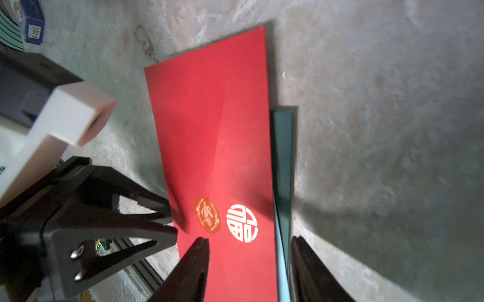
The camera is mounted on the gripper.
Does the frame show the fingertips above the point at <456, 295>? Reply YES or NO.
YES

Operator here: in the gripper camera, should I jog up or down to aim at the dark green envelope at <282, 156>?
up

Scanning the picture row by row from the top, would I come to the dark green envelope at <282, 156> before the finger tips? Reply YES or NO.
YES

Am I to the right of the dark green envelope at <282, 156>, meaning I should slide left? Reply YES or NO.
NO

